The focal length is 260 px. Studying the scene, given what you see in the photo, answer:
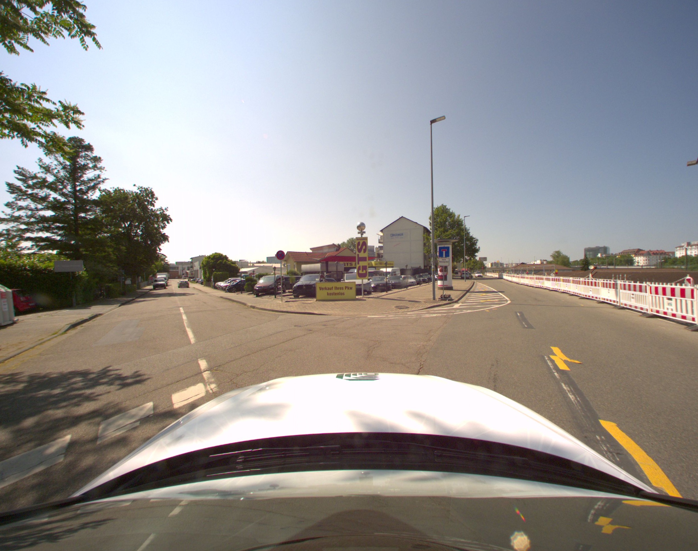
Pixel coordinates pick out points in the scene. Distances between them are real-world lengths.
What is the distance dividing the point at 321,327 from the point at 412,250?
2267 inches

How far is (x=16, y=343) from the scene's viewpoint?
693cm

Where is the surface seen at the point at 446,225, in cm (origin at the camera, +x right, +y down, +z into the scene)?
(2332, -1206, 6546)

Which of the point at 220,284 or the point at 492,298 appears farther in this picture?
the point at 220,284

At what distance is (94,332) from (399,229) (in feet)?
199

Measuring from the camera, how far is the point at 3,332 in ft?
25.8

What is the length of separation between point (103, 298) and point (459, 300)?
98.8 ft

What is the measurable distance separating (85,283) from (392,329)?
72.4ft

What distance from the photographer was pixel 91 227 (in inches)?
963

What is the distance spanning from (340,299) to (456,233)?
48153mm

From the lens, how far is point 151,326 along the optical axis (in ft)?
29.5

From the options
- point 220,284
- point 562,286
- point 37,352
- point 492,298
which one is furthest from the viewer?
point 220,284

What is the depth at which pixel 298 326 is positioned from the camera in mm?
8570

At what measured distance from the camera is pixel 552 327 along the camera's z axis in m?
6.95

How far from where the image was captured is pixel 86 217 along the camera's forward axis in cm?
2600

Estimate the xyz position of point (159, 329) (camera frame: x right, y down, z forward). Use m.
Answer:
(-6.32, 1.79, 8.49)

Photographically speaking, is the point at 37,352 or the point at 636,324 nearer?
the point at 37,352

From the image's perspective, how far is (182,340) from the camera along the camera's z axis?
666cm

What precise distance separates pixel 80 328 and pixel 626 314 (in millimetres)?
18844

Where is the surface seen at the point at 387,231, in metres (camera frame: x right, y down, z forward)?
(8.36, -10.45, 65.67)

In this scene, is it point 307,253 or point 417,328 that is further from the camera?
point 307,253

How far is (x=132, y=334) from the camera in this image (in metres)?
7.76

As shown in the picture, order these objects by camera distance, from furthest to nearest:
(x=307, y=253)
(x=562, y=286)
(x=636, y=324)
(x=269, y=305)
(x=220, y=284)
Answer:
(x=307, y=253), (x=220, y=284), (x=562, y=286), (x=269, y=305), (x=636, y=324)
